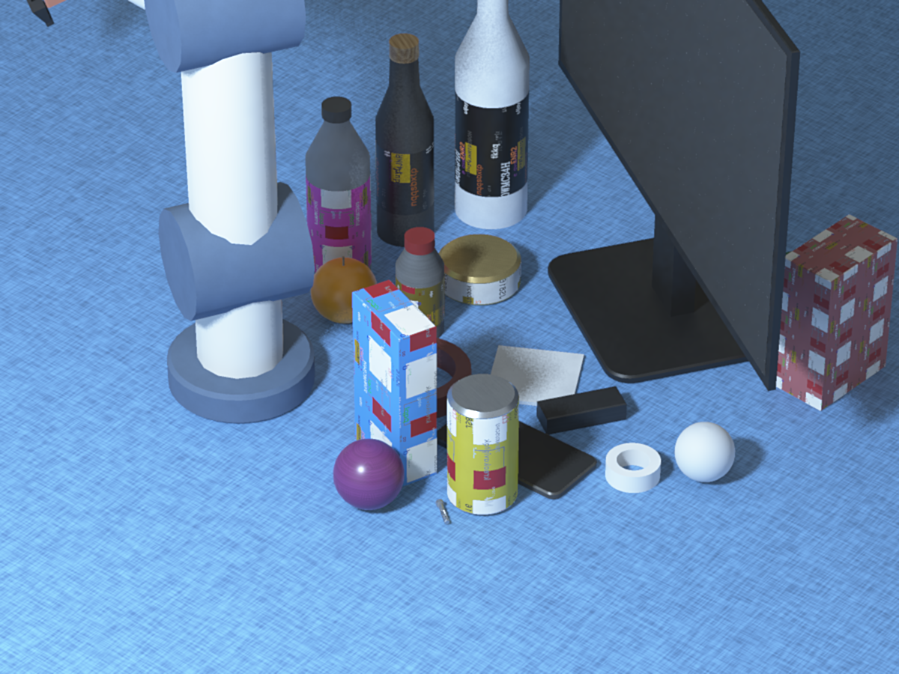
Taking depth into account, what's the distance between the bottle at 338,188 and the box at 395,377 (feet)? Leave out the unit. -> 1.0
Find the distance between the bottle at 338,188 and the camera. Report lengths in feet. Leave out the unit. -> 11.2
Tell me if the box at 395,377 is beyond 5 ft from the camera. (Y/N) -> Y
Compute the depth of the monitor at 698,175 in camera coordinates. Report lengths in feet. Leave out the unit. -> 10.7
